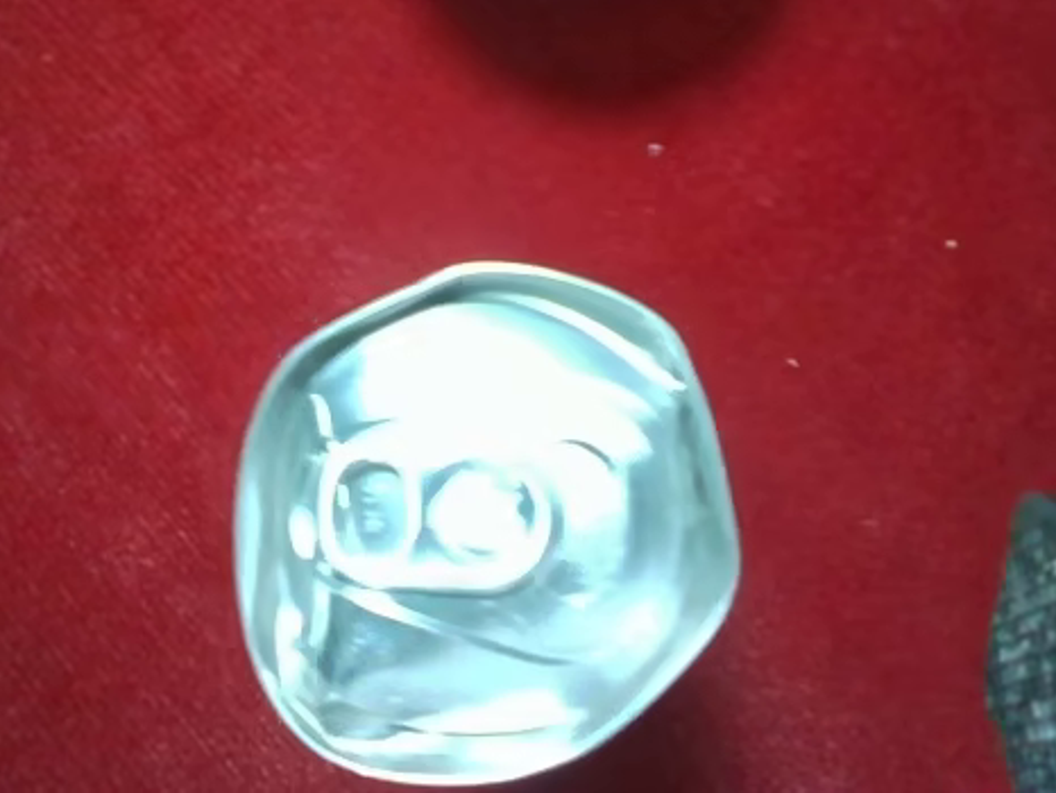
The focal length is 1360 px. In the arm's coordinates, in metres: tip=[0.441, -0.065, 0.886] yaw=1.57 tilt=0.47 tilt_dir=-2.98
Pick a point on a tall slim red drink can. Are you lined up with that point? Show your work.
Tall slim red drink can: pixel (483, 547)
Spot straight below the gripper: (483, 571)
Error right in the picture ≈ 0.000 m
Error up in the picture ≈ 0.003 m
Picture right, in the arm's axes = (cos(yaw), sin(yaw)) = (cos(1.57), sin(1.57)) = (0.001, 1.000)
Picture up, in the arm's axes = (-sin(yaw), cos(yaw)) = (-1.000, 0.001)
Move = error right * picture right + error up * picture up = 0.000 * (0.001, 1.000) + 0.003 * (-1.000, 0.001) = (-0.003, 0.000) m
Target = tip + move = (0.441, -0.065) + (-0.003, 0.000) = (0.438, -0.065) m
Length of the move = sqrt((-0.003)^2 + 0.000^2) = 0.003 m
Lined up (within 0.02 m)? 0.003 < 0.02, so yes
